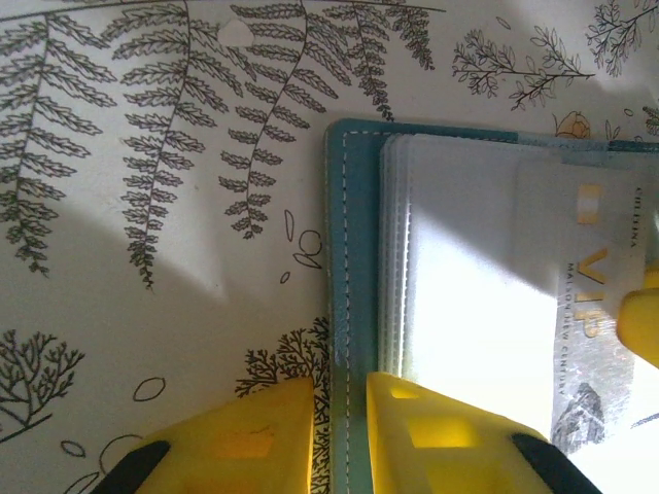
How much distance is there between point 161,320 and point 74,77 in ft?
0.157

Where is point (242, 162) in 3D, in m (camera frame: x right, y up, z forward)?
(-0.019, 0.018, 0.085)

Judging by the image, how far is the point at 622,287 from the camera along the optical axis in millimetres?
120

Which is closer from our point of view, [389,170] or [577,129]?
[389,170]

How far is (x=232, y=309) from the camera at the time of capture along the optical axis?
3.40 inches

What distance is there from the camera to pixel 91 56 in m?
0.073

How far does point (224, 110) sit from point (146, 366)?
55 millimetres

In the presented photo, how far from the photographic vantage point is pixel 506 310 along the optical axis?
103 millimetres

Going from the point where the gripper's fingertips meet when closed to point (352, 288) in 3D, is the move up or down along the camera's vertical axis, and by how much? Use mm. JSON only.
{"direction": "up", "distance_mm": 25}

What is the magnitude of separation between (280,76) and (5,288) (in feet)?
0.219

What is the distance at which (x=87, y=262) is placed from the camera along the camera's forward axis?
0.245 feet

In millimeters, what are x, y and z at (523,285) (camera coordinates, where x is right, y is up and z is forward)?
(50, -10, 105)

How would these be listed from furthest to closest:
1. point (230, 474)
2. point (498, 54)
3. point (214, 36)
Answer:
1. point (498, 54)
2. point (214, 36)
3. point (230, 474)

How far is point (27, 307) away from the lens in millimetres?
71

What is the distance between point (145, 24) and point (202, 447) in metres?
0.078

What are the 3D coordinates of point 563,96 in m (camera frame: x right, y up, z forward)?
(0.073, 0.048, 0.126)

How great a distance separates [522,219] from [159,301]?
0.290 feet

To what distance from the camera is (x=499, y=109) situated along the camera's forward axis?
0.376ft

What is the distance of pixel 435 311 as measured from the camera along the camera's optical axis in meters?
0.095

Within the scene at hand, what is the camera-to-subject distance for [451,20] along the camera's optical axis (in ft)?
0.348

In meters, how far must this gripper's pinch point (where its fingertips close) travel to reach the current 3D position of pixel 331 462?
0.017

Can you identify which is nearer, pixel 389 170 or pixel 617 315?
pixel 389 170

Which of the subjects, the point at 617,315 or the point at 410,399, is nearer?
the point at 410,399

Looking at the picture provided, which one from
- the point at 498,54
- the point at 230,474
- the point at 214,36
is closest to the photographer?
the point at 230,474

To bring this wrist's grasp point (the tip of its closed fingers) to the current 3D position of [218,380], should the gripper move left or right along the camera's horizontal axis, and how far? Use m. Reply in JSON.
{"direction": "left", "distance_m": 0.026}

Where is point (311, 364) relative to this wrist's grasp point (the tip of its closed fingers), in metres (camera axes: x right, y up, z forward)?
(-0.007, 0.007, 0.001)
